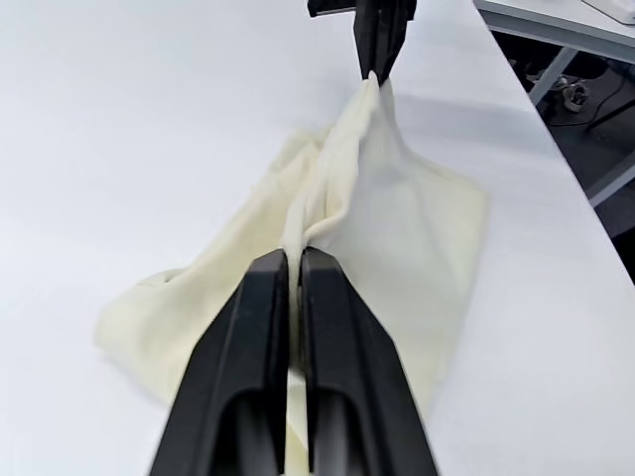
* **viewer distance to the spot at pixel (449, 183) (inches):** 10.3
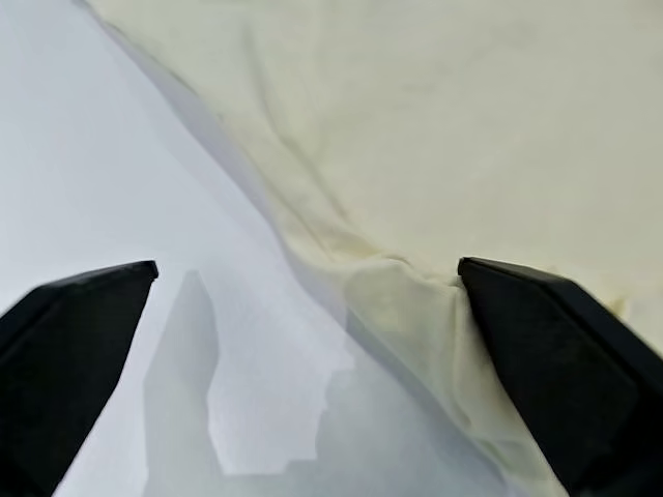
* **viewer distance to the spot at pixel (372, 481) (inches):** 3.9
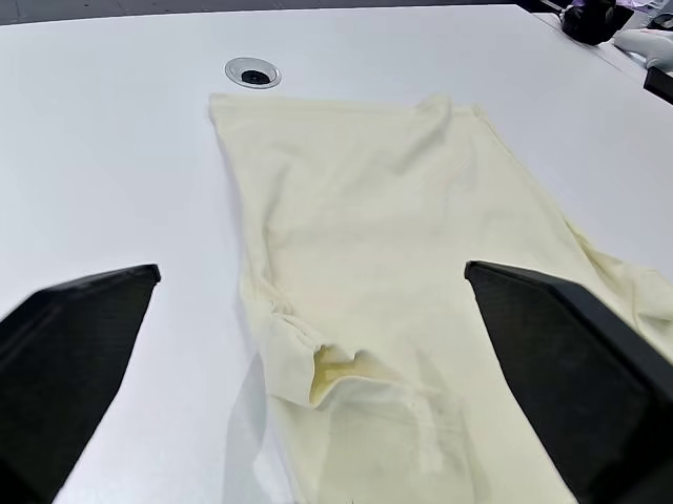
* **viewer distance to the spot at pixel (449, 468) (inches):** 6.9
